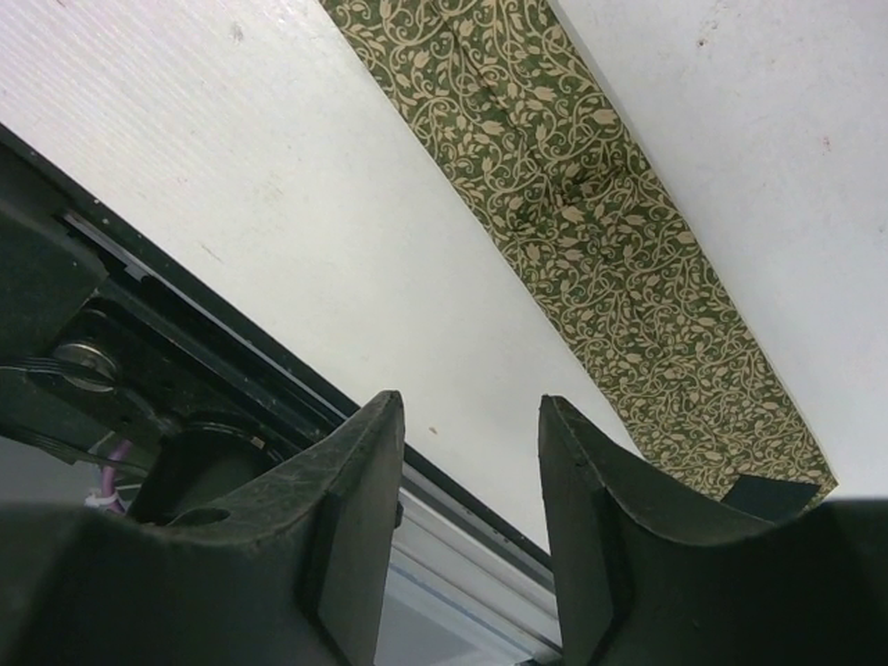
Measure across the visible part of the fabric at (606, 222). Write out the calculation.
Real span ≈ 6.3 cm
Endpoints: (525, 281), (661, 184)
Span in the image = √((661 - 525)² + (281 - 184)²) = 167 px
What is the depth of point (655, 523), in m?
0.070
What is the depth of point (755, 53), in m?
0.191
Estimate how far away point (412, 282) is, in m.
0.252
